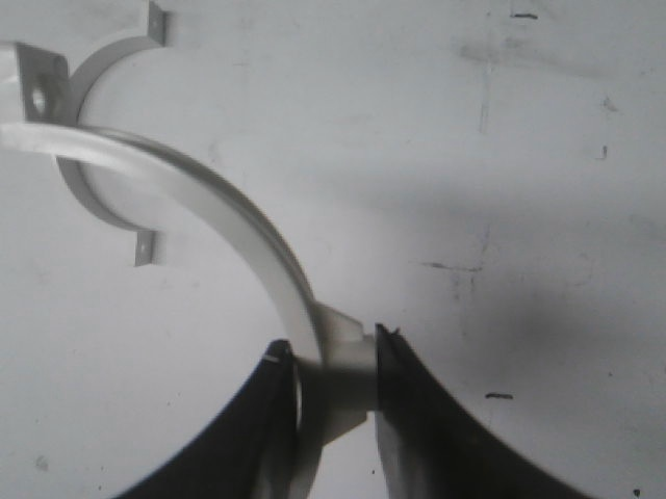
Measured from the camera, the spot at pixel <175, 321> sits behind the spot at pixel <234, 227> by 215 millimetres.
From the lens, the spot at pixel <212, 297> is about 317 millimetres away.
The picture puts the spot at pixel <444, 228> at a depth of 300 millimetres.
